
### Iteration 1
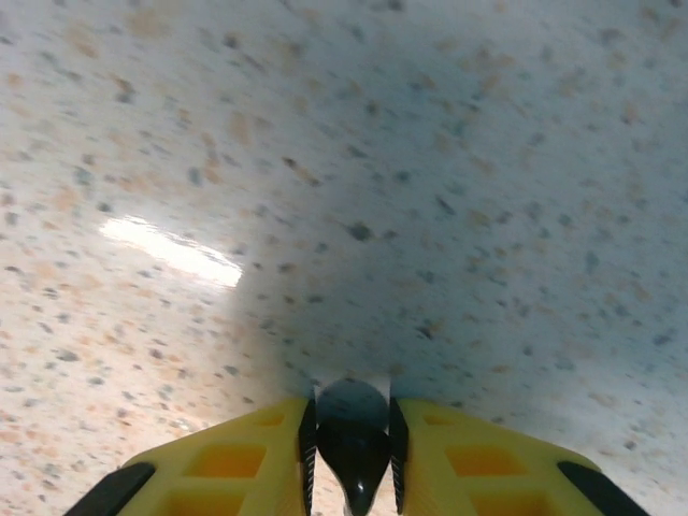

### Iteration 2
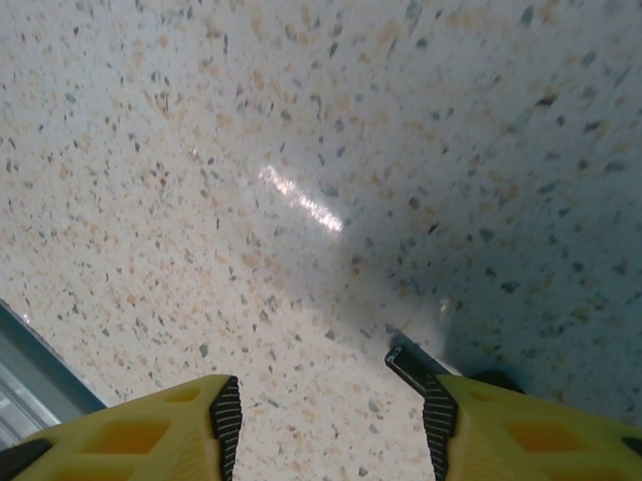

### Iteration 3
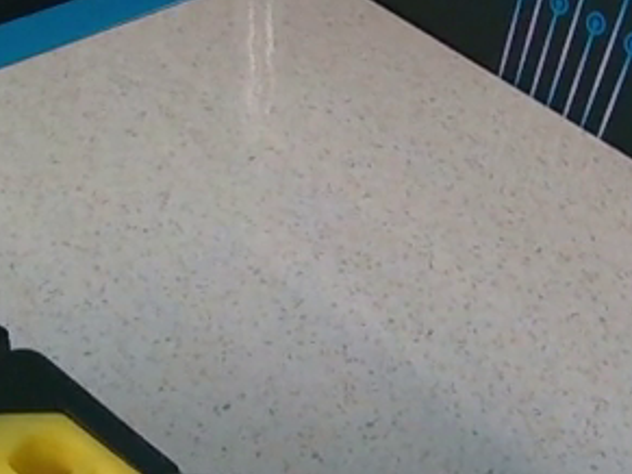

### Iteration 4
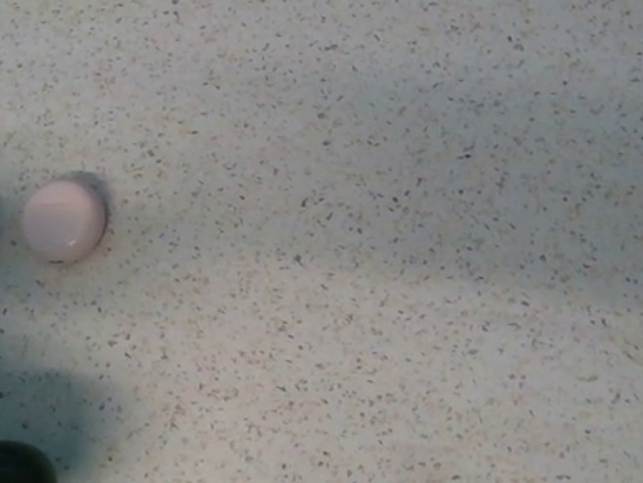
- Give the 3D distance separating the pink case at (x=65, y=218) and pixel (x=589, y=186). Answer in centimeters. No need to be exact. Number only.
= 27
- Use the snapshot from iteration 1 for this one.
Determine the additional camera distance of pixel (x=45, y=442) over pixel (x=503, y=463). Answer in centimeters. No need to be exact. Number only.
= 4
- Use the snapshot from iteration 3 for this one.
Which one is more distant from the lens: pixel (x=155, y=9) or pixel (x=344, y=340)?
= pixel (x=155, y=9)
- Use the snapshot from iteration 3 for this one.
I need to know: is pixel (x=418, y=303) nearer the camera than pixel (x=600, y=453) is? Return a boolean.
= false
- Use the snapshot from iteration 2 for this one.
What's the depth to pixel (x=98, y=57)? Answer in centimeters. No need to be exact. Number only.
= 12
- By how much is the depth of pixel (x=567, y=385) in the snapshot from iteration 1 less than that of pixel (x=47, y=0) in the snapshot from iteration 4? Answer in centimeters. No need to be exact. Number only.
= 34
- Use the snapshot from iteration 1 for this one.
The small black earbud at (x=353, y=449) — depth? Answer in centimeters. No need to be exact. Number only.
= 9
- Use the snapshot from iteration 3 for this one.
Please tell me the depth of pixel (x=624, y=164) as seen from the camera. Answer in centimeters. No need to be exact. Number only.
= 69
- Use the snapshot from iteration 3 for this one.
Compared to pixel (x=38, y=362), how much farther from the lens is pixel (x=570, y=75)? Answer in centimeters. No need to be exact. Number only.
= 57
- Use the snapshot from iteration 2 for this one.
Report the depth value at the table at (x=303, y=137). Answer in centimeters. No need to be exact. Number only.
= 10
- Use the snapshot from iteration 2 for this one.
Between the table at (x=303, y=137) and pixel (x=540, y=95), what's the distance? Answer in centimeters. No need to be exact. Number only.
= 5
